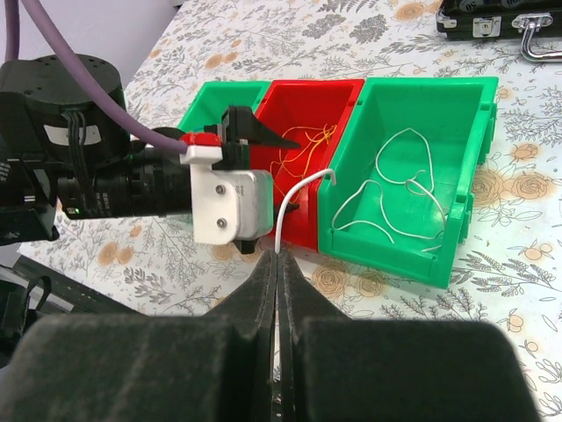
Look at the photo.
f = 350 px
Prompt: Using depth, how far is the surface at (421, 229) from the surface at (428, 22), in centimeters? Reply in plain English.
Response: The distance of the surface at (421, 229) from the surface at (428, 22) is about 31.3 centimeters.

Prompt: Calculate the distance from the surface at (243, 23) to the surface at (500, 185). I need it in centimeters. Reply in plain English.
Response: In the real scene, the surface at (243, 23) and the surface at (500, 185) are separated by 57.4 centimeters, point to point.

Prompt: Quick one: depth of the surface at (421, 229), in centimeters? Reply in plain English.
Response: The surface at (421, 229) is at a depth of 33.5 centimeters.

